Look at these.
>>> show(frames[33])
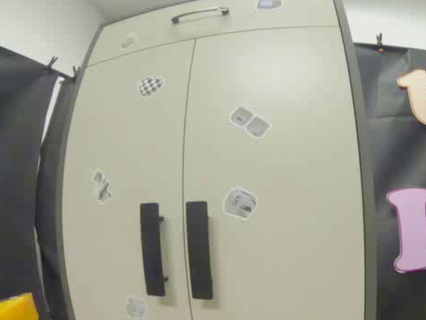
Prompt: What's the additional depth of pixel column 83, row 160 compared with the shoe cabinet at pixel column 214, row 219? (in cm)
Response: Something like 10.2 cm.

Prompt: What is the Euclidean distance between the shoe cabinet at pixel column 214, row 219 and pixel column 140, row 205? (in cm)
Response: Roughly 10.4 cm in a straight line.

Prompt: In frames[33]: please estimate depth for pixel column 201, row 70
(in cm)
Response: Somewhere near 44.6 cm.

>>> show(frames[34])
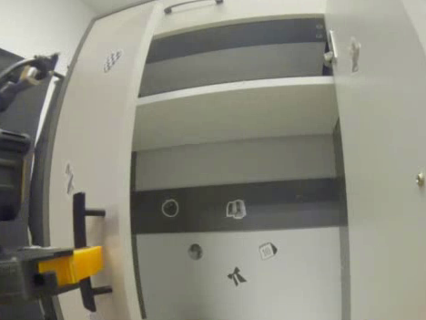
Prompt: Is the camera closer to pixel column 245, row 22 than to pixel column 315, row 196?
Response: yes

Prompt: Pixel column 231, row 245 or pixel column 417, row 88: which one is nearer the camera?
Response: Pixel column 417, row 88 is nearer.

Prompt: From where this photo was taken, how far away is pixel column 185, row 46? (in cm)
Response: Its depth is about 50.8 cm.

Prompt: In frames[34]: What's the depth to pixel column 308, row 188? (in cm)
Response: Around 55.7 cm.

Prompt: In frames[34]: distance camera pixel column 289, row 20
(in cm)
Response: I'd say 42.3 cm.

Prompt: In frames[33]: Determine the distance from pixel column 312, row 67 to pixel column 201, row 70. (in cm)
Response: It's about 16.8 cm.

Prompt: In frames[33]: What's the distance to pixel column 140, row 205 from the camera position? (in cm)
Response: That's 38.4 cm.

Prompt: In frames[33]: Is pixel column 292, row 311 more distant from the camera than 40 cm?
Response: no

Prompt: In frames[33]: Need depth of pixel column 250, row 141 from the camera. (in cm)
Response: Somewhere near 38.2 cm.

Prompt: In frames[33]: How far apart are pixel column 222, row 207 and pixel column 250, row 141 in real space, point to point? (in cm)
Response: Looks like 10.5 cm.

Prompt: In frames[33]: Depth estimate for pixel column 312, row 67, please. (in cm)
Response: Roughly 38.9 cm.

